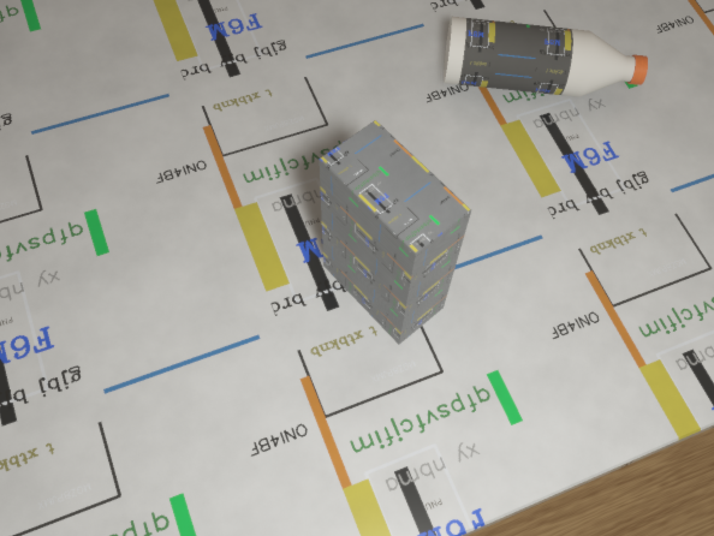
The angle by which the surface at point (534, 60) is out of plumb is 45°.
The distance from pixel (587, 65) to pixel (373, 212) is 355 mm.
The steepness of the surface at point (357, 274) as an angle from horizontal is 90°.
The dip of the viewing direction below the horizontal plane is 63°.
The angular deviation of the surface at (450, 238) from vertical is 0°.
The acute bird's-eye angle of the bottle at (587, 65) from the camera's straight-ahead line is 87°.
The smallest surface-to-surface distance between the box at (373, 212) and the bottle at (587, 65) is 187 mm.
